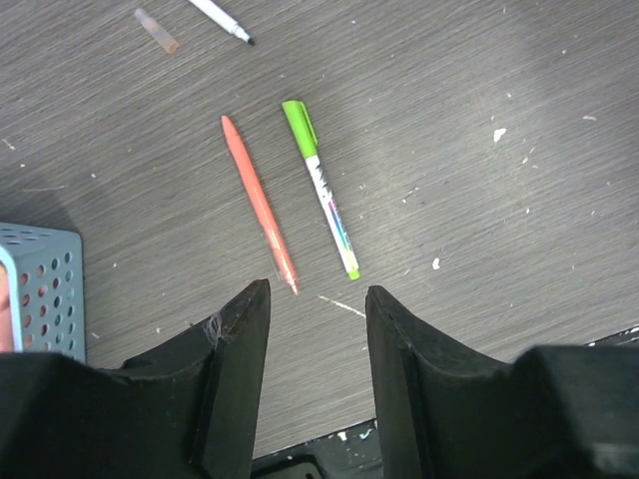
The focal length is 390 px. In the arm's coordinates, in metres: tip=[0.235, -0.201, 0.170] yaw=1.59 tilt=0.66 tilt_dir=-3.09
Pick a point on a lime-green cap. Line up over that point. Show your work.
Lime-green cap: at (296, 112)
Spot straight below the gripper: (322, 218)
Gap right in the picture ≈ -0.020 m
Gap up in the picture ≈ 0.077 m
Picture right, in the arm's axes = (cos(yaw), sin(yaw)) = (cos(1.59), sin(1.59)) = (-0.019, 1.000)
Picture up, in the arm's axes = (-sin(yaw), cos(yaw)) = (-1.000, -0.019)
Move = gap right × picture right + gap up × picture up = -0.020 × (-0.019, 1.000) + 0.077 × (-1.000, -0.019) = (-0.077, -0.021) m
Goal = tip + move = (0.235, -0.201) + (-0.077, -0.021) = (0.158, -0.222) m
Distance to move = √((-0.077)² + (-0.021)²) = 0.080 m
Lined up before the move (within 0.02 m)? 0.080 ≥ 0.02, so no
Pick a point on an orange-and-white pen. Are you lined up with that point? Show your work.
Orange-and-white pen: at (236, 145)
Spot straight below the gripper: (322, 218)
Gap right in the picture ≈ -0.063 m
Gap up in the picture ≈ 0.054 m
Picture right, in the arm's axes = (cos(yaw), sin(yaw)) = (cos(1.59), sin(1.59)) = (-0.019, 1.000)
Picture up, in the arm's axes = (-sin(yaw), cos(yaw)) = (-1.000, -0.019)
Move = gap right × picture right + gap up × picture up = -0.063 × (-0.019, 1.000) + 0.054 × (-1.000, -0.019) = (-0.053, -0.064) m
Goal = tip + move = (0.235, -0.201) + (-0.053, -0.064) = (0.182, -0.265) m
Distance to move = √((-0.053)² + (-0.064)²) = 0.083 m
Lined up (within 0.02 m)? 0.083 ≥ 0.02, so no
